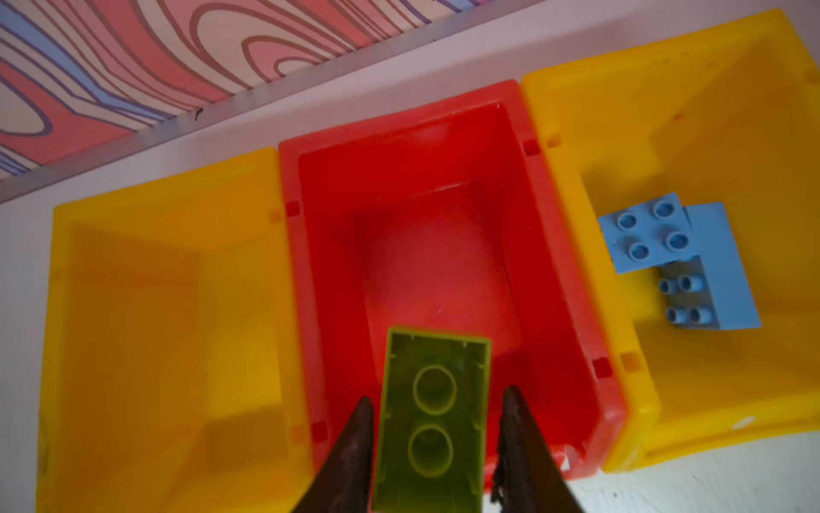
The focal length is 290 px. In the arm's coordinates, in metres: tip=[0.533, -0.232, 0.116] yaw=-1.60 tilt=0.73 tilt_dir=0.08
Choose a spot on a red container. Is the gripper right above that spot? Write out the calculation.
Red container: pixel (428, 232)
Where the gripper would land: (409, 418)
Gap right in the image ≈ 0.005 m
Gap up in the image ≈ 0.090 m
Image right, in the arm's axes = (cos(yaw), sin(yaw)) = (cos(-1.60), sin(-1.60)) = (-0.029, -1.000)
Image up, in the arm's axes = (-sin(yaw), cos(yaw)) = (1.000, -0.029)
Move = gap right × image right + gap up × image up = 0.005 × (-0.029, -1.000) + 0.090 × (1.000, -0.029) = (0.090, -0.008) m
New position = tip + move = (0.533, -0.232) + (0.090, -0.008) = (0.623, -0.240) m
Distance to move = √(0.090² + (-0.008)²) = 0.090 m
Lined up (within 0.02 m)? 0.090 ≥ 0.02, so no
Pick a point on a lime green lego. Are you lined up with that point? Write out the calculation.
Lime green lego: pixel (437, 366)
Where the gripper would land: (409, 418)
Gap right in the image ≈ 0.010 m
Gap up in the image ≈ 0.016 m
Image right, in the arm's axes = (cos(yaw), sin(yaw)) = (cos(-1.60), sin(-1.60)) = (-0.029, -1.000)
Image up, in the arm's axes = (-sin(yaw), cos(yaw)) = (1.000, -0.029)
Move = gap right × image right + gap up × image up = 0.010 × (-0.029, -1.000) + 0.016 × (1.000, -0.029) = (0.016, -0.010) m
New position = tip + move = (0.533, -0.232) + (0.016, -0.010) = (0.549, -0.242) m
Distance to move = √(0.016² + (-0.010)²) = 0.019 m
Lined up (within 0.02 m)? 0.019 < 0.02, so yes
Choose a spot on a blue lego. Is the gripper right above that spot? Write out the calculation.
Blue lego: pixel (704, 285)
Where the gripper would land: (409, 418)
Gap right in the image ≈ 0.153 m
Gap up in the image ≈ 0.047 m
Image right, in the arm's axes = (cos(yaw), sin(yaw)) = (cos(-1.60), sin(-1.60)) = (-0.029, -1.000)
Image up, in the arm's axes = (-sin(yaw), cos(yaw)) = (1.000, -0.029)
Move = gap right × image right + gap up × image up = 0.153 × (-0.029, -1.000) + 0.047 × (1.000, -0.029) = (0.043, -0.154) m
New position = tip + move = (0.533, -0.232) + (0.043, -0.154) = (0.576, -0.386) m
Distance to move = √(0.043² + (-0.154)²) = 0.160 m
Lined up (within 0.02 m)? 0.160 ≥ 0.02, so no
